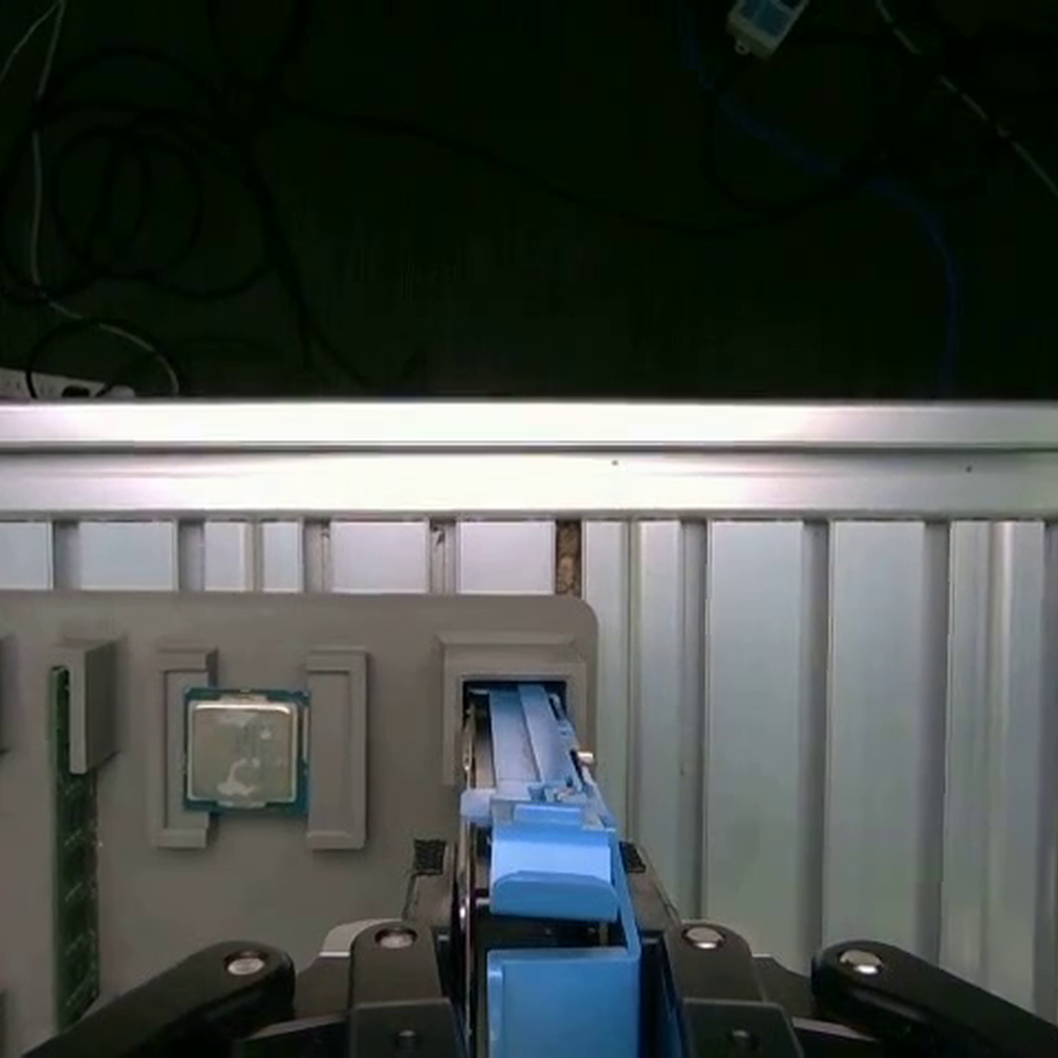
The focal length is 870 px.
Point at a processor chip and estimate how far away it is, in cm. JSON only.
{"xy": [243, 750], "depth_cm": 25.7}
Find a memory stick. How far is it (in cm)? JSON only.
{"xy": [62, 840], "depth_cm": 25.0}
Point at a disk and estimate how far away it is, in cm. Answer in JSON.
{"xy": [543, 849], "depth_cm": 12.4}
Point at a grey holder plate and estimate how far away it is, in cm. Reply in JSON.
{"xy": [380, 638], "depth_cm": 26.8}
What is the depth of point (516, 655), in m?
0.248
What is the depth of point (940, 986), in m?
0.101
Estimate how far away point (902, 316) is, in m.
1.114
